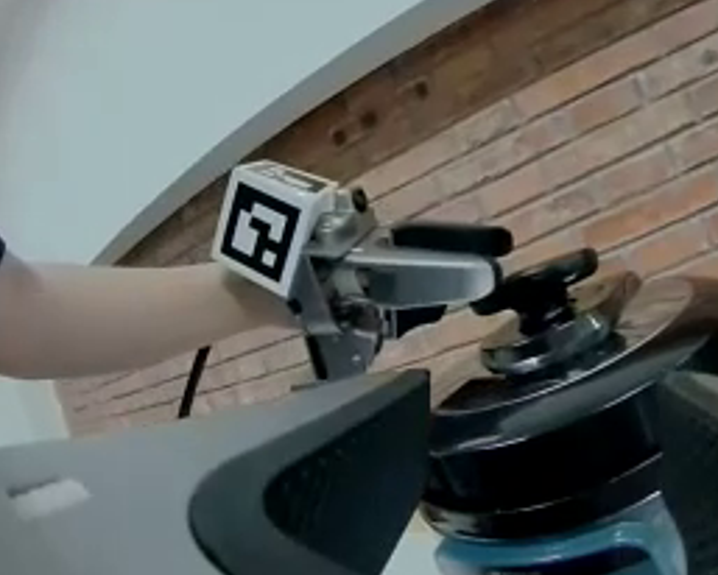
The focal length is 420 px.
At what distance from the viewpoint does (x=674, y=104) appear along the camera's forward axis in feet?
1.399

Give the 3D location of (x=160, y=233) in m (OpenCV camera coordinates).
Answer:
(-0.560, -0.130, 1.245)

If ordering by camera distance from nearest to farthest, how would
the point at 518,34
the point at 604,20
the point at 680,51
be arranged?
the point at 680,51 → the point at 604,20 → the point at 518,34

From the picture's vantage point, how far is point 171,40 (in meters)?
0.892

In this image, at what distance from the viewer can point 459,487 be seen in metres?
0.204

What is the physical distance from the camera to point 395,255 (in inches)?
10.74

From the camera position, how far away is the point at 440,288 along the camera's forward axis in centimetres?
26.0

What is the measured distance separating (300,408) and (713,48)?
652 millimetres

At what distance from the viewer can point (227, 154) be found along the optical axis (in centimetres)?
85.9

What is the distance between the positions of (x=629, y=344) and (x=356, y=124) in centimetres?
68.0

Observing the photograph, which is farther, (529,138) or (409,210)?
(409,210)

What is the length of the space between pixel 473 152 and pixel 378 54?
0.224 metres

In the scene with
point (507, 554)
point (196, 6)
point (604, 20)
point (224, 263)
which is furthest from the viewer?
point (196, 6)

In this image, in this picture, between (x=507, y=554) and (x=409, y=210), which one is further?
(x=409, y=210)

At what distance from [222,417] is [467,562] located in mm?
172

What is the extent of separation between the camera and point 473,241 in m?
0.308

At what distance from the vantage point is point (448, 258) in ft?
0.846

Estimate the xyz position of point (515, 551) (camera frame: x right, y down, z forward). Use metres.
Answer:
(0.059, 0.123, 0.179)

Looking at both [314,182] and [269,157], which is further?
[269,157]

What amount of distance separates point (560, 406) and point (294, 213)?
0.187m

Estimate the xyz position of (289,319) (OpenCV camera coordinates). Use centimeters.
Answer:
(-4.7, 2.2, 30.7)

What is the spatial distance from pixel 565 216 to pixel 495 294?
380mm

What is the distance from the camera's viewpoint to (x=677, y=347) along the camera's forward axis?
16.8 cm
